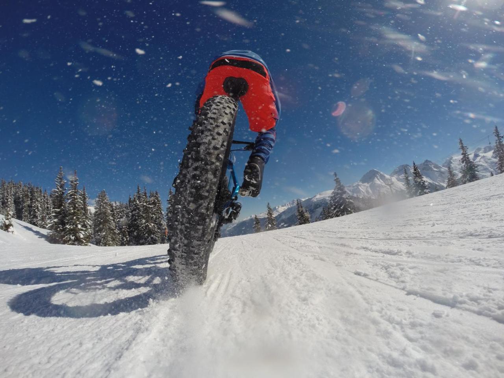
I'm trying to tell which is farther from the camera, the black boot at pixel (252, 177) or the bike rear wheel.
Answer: black boot
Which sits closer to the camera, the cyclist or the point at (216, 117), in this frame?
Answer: point at (216, 117)
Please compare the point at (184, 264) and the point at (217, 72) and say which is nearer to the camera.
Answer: point at (184, 264)
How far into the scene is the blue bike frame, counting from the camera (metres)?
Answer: 1.61
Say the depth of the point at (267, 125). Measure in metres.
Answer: 1.61
